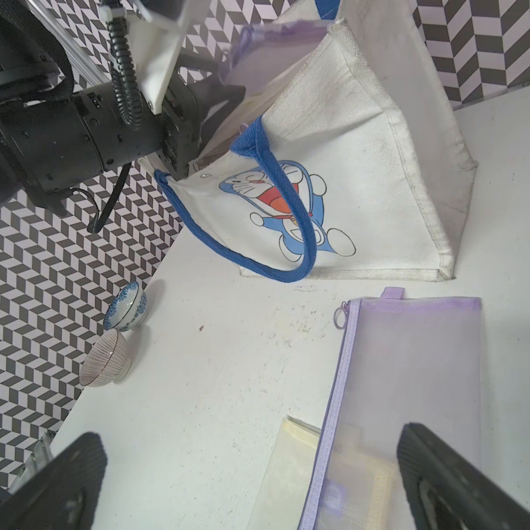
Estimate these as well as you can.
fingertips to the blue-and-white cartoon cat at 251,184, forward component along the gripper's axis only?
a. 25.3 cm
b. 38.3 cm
a
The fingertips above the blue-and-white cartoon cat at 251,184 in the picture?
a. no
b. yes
a
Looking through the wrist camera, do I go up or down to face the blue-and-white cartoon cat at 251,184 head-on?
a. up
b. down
a
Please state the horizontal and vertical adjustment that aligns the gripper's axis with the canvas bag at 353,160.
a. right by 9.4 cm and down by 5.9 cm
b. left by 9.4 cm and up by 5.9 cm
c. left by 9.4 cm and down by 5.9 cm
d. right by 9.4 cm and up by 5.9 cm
d
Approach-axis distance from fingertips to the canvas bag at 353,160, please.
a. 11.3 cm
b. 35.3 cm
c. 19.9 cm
c
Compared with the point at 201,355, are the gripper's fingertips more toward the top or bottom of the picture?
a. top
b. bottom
b
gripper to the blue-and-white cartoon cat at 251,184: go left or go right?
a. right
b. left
a
